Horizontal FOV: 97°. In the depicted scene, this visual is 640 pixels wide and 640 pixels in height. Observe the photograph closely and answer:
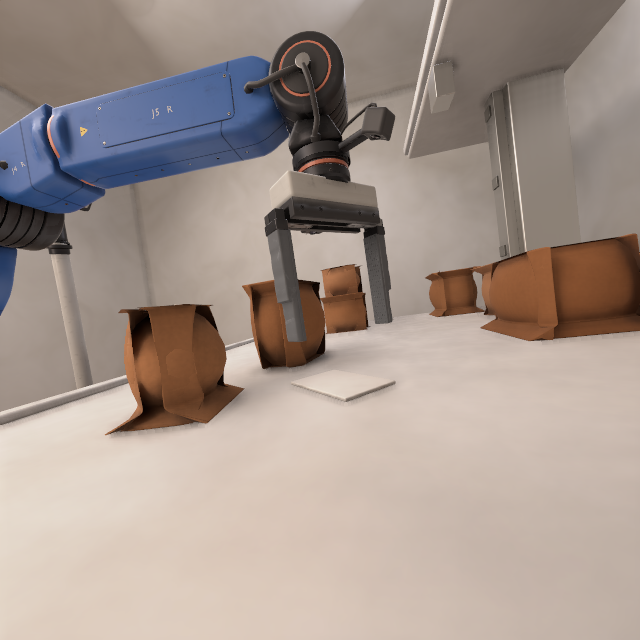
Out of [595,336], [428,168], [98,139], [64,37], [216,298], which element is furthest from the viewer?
[216,298]

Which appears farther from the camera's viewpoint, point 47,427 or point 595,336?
point 595,336

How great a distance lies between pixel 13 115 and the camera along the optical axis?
1920mm

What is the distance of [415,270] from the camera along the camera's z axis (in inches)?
96.19

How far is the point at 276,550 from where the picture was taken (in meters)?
0.125

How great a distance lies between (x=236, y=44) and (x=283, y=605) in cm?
257.3

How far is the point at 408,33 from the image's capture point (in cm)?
188.5

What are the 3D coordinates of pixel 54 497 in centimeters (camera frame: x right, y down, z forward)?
(-18.1, 12.1, 19.3)

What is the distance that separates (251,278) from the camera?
2.709 meters

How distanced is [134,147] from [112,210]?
2922 millimetres

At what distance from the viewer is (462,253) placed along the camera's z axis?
2.370 metres

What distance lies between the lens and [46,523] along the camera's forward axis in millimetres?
166

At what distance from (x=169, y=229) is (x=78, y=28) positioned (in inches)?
57.04

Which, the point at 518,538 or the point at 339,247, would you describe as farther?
the point at 339,247

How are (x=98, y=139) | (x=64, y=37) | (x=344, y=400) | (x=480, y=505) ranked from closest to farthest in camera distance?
(x=480, y=505) → (x=344, y=400) → (x=98, y=139) → (x=64, y=37)

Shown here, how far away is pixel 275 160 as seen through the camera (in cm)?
260.2

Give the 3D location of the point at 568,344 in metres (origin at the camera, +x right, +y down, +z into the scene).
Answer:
(0.381, 0.038, 0.434)

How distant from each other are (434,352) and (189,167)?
48.4 centimetres

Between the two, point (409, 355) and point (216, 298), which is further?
point (216, 298)

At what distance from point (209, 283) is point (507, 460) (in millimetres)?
2917

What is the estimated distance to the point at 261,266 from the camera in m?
2.685

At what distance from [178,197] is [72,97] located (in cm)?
93.6

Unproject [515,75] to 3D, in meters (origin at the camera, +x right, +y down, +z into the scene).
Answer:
(0.821, -1.027, 1.188)
